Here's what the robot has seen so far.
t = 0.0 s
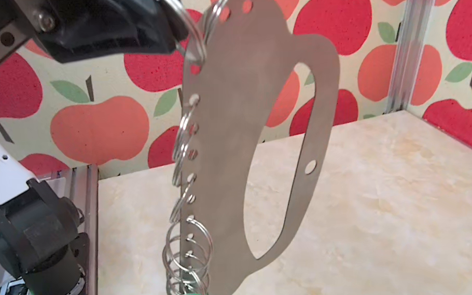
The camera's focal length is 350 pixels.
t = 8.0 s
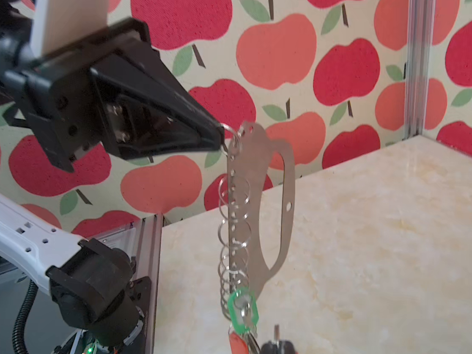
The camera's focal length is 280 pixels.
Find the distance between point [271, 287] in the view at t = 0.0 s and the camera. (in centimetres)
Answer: 43.8 cm
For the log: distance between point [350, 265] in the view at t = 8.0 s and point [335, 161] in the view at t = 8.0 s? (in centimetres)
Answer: 40.1 cm
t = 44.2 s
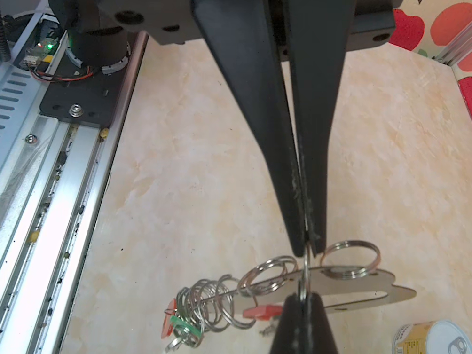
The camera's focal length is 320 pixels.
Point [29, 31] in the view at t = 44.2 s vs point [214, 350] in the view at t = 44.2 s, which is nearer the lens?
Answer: Point [214, 350] in the view at t = 44.2 s
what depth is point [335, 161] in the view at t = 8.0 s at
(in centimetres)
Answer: 78.0 cm
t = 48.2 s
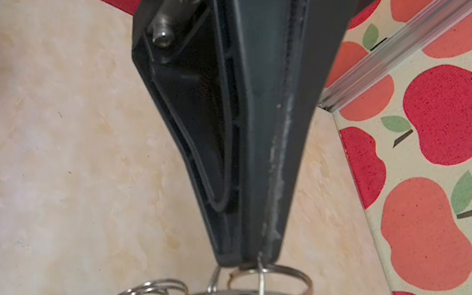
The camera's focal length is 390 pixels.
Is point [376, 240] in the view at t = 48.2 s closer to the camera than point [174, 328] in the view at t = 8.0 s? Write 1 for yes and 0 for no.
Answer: 0
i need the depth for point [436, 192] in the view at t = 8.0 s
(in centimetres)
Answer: 51.1 cm
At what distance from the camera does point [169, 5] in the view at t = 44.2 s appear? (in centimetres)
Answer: 9.5 cm
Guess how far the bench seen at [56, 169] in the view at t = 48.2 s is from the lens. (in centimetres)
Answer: 42.2 cm
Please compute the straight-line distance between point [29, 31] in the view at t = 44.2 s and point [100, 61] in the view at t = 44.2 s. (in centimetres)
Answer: 10.5 cm
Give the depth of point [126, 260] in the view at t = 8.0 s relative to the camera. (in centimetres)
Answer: 41.8 cm
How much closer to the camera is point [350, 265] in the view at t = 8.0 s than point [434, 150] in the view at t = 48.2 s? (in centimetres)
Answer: 35.1 cm
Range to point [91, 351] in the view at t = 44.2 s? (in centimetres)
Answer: 33.2 cm
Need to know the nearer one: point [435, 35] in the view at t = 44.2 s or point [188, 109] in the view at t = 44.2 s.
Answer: Point [188, 109] in the view at t = 44.2 s
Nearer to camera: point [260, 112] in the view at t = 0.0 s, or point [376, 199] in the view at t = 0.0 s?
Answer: Point [260, 112] in the view at t = 0.0 s
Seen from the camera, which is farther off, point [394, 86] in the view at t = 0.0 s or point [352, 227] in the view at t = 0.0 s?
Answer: Point [394, 86] in the view at t = 0.0 s
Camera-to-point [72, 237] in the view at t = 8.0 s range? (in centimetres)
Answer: 39.9 cm
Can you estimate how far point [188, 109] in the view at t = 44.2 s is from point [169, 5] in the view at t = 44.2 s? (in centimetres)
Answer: 36.1 cm
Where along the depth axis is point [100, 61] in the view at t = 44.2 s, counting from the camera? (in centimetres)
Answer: 40.8 cm
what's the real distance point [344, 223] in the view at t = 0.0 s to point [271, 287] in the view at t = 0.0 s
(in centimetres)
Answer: 16.4 cm
